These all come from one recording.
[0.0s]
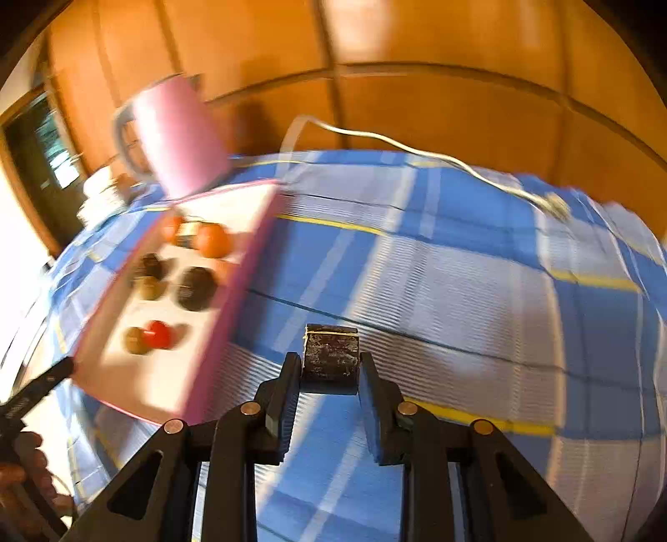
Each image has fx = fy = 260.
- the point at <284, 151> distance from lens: 466 millimetres
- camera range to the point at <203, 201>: 328 millimetres
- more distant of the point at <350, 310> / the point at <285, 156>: the point at <285, 156>
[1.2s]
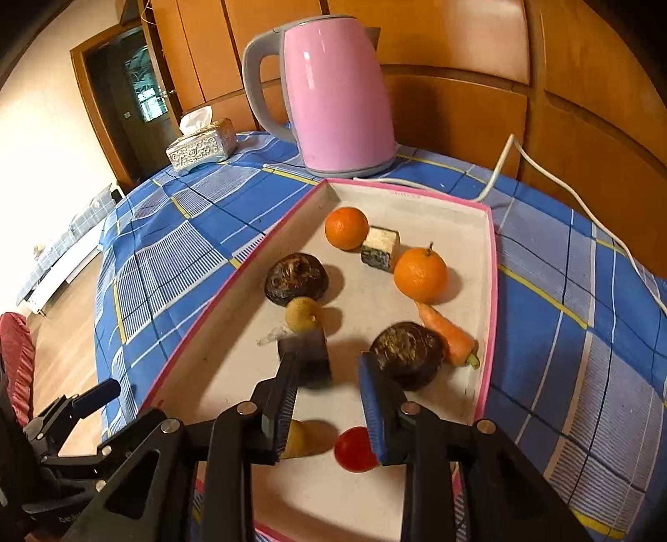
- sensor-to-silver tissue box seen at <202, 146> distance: 512 millimetres
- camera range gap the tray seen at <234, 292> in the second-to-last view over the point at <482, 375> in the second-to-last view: 55 millimetres
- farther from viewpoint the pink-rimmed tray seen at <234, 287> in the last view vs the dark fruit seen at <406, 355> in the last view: the pink-rimmed tray
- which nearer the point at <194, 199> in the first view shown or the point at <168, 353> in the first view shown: the point at <168, 353> in the first view shown
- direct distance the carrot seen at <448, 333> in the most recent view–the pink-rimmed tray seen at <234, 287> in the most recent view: 159 millimetres
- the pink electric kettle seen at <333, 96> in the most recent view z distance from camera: 247 millimetres
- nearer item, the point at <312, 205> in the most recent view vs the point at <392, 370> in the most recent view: the point at <392, 370> in the most recent view
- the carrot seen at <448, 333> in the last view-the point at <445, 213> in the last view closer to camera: the carrot seen at <448, 333> in the last view
